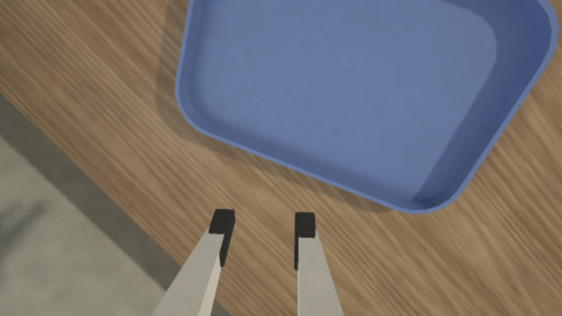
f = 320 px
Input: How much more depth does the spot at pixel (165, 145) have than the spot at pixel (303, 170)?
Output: 1.9 in
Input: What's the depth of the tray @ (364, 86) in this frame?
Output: 10.9 in
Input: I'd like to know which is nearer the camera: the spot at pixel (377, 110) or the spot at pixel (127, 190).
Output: the spot at pixel (377, 110)
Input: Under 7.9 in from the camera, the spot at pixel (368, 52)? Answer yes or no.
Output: no
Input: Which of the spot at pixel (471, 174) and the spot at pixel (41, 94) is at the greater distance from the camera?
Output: the spot at pixel (41, 94)
